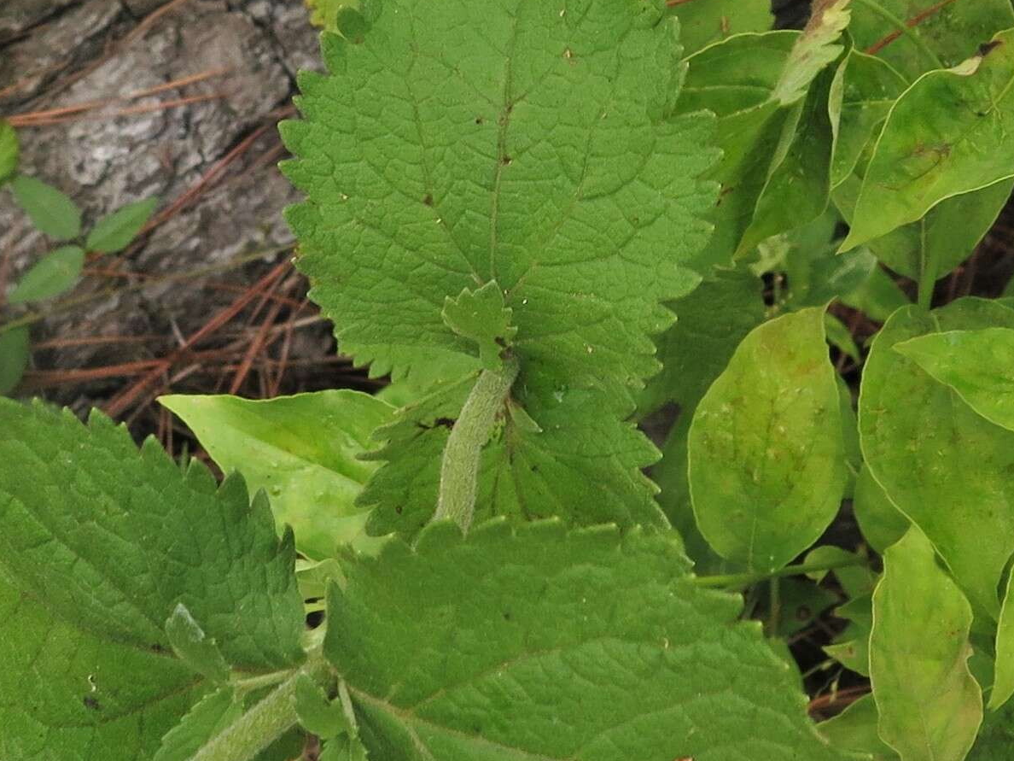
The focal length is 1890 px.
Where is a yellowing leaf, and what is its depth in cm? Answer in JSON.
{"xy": [770, 445], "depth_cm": 37.0}
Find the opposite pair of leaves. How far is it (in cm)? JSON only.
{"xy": [445, 717], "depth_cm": 30.0}
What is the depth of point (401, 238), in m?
0.33
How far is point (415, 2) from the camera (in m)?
0.32
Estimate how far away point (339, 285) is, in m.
0.34
